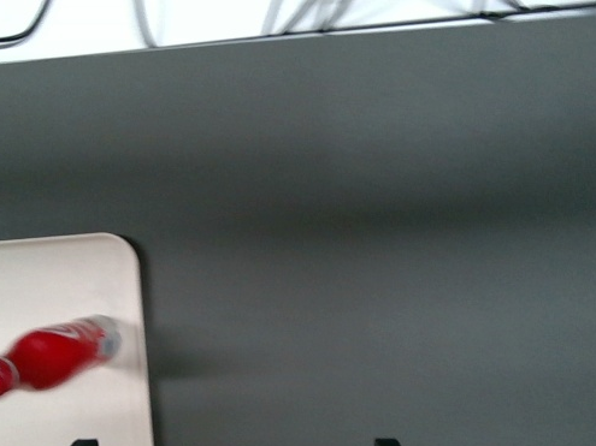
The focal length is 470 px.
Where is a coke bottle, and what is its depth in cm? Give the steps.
Location: (47, 355)
Edges: (27, 333), (53, 385)
Span in pixels = sqrt((53 - 27)**2 + (385 - 333)**2) = 58 px
Physical span ~ 4.3 cm
Distance = focal length * physical span / span in pixels = 470 * 4.3 / 58 = 34.8 cm
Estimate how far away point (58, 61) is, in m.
0.467
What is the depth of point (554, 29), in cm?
45.1
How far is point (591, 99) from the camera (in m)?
0.452
